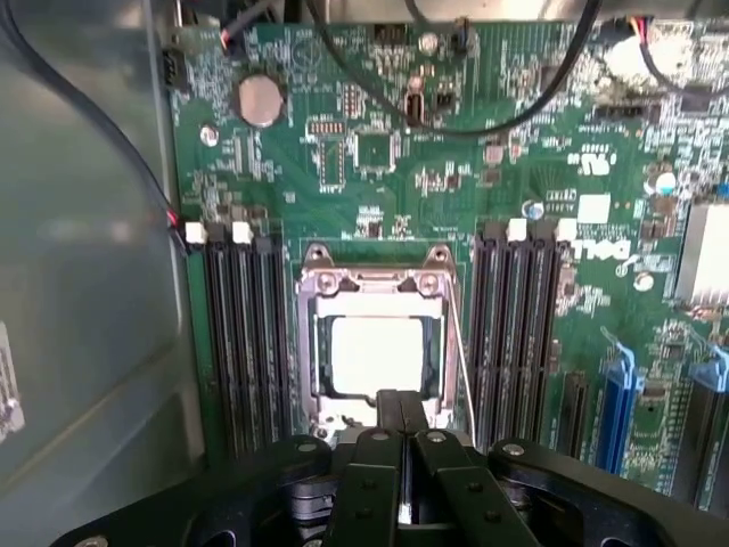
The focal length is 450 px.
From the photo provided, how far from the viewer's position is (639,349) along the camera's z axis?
21.3 cm

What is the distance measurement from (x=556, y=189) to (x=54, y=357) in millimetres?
198

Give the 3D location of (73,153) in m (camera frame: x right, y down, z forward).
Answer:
(-0.092, -0.040, 0.140)

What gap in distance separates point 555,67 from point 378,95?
2.90 inches

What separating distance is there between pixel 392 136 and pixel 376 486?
0.149 meters

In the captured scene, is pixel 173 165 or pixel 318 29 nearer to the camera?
pixel 318 29

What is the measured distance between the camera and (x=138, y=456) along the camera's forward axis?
0.595ft

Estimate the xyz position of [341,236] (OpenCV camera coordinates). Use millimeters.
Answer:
(-10, -19, 207)

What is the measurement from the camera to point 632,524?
0.078 meters

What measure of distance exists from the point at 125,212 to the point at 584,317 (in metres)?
0.204

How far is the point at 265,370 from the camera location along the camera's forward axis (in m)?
0.223

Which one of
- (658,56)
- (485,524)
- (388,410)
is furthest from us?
(658,56)

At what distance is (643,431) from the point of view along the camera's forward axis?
8.82 inches

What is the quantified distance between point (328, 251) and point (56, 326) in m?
0.110

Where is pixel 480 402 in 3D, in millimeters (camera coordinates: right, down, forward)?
(57, 61, 221)

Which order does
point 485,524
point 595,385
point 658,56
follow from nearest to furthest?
point 485,524, point 658,56, point 595,385

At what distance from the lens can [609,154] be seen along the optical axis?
0.627 ft

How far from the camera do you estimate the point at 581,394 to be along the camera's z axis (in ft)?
0.696

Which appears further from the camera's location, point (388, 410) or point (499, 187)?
point (499, 187)

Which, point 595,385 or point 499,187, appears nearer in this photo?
point 499,187

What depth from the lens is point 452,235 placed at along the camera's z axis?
0.669 ft

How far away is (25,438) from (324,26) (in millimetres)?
176

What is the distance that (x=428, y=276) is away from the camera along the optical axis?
0.667 ft
